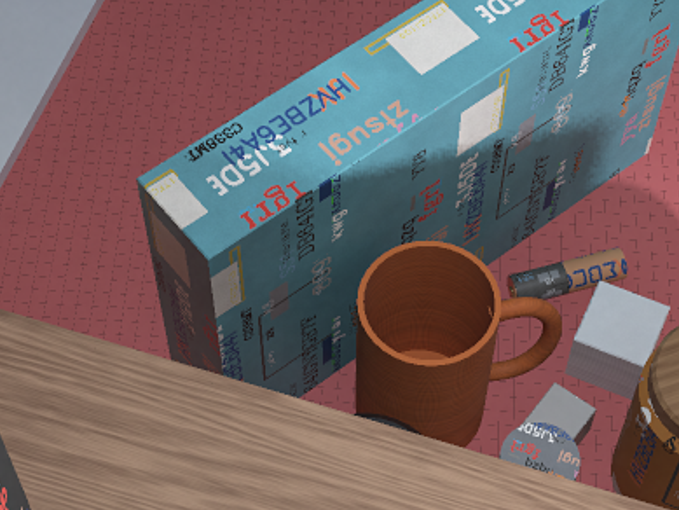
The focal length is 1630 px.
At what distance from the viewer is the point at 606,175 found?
0.94m

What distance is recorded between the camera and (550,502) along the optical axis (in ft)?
1.71

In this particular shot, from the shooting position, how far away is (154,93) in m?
0.98

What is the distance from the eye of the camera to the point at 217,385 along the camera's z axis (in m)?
0.54

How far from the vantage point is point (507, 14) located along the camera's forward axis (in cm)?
77.2

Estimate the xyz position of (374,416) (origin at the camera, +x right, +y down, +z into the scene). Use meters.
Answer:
(0.016, 0.074, 0.750)

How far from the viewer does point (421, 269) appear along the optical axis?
0.81 m

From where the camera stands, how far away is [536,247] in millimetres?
927

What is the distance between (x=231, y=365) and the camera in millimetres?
791

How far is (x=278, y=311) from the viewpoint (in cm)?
78.3
